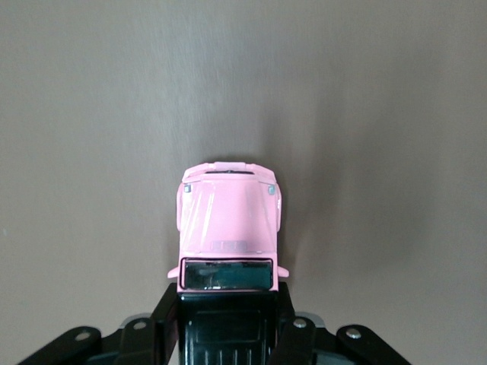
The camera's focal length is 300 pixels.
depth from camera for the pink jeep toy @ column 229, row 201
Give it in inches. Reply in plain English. Maybe 5.3 in.
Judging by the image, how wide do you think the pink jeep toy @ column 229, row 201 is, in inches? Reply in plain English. That'd be about 1.9 in.
